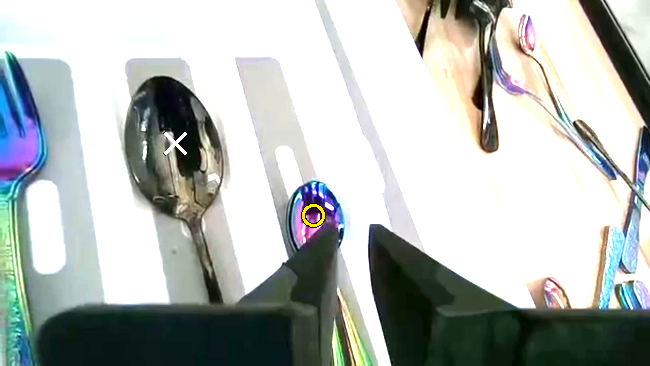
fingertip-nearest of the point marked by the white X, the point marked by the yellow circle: the point marked by the yellow circle
